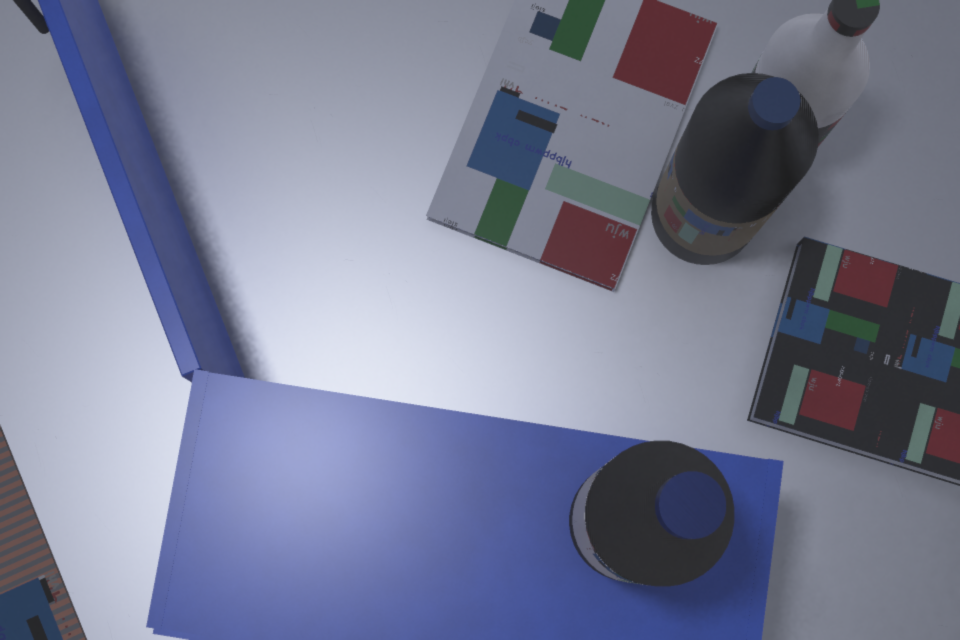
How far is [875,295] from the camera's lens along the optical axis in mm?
1206

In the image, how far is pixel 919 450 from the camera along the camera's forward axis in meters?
1.186

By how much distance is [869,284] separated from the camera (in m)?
1.207

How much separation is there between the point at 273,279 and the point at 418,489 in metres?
0.332

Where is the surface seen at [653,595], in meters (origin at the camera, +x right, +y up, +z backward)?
(0.111, -0.176, -0.959)

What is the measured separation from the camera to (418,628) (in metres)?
0.956

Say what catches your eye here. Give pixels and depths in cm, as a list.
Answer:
- book [572, 131]: 124.3 cm

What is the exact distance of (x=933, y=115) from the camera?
4.137 feet

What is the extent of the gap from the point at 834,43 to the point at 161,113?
1.871ft

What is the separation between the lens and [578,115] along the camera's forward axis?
4.086 ft

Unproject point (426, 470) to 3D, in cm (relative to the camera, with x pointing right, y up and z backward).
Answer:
(-3.5, -9.8, -97.2)

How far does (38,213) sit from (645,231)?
1.658 feet

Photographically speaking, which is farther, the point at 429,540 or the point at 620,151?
the point at 620,151

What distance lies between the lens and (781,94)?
94.1cm

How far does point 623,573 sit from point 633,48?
600 mm

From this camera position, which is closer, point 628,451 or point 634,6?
point 628,451

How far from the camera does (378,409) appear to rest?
978 millimetres

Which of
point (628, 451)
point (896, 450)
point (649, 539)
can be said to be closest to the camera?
point (649, 539)
